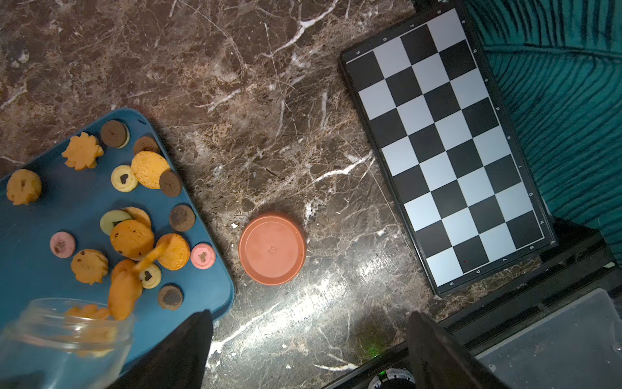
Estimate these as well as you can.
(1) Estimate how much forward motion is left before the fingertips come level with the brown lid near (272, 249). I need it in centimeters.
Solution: ~14.4 centimeters
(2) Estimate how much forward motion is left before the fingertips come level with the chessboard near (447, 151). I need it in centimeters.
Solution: ~17.5 centimeters
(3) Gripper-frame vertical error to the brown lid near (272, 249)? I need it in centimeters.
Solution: 7.7 centimeters down
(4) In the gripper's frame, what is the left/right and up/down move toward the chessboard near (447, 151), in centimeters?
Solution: 15.1 centimeters to the right, 2.6 centimeters up
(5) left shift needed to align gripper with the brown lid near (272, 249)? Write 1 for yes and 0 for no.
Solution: 1
